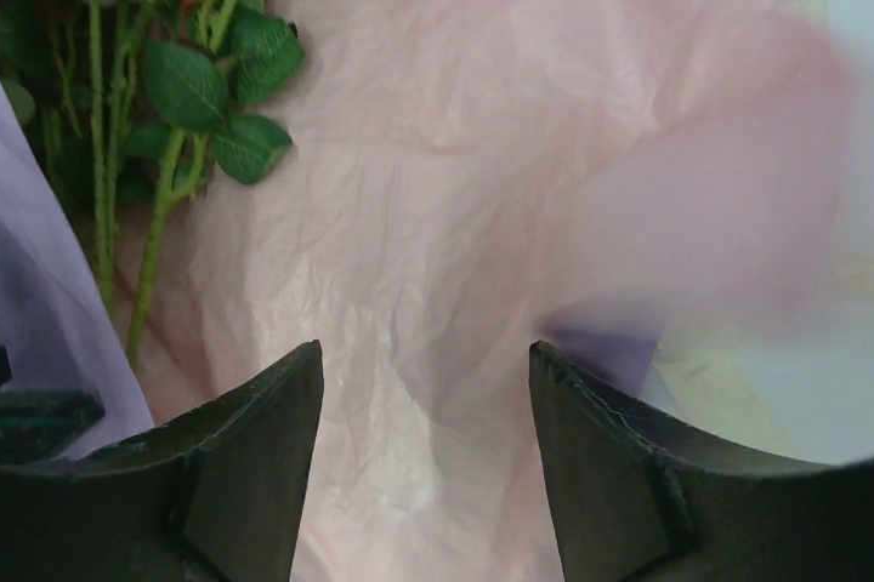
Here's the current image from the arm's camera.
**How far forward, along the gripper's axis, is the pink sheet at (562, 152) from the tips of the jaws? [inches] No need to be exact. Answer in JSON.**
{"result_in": 3}

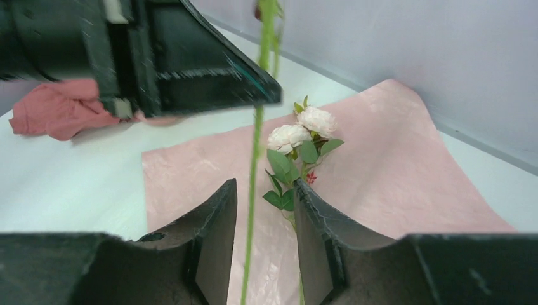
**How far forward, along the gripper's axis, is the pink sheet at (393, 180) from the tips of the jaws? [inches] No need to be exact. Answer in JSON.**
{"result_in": 7}

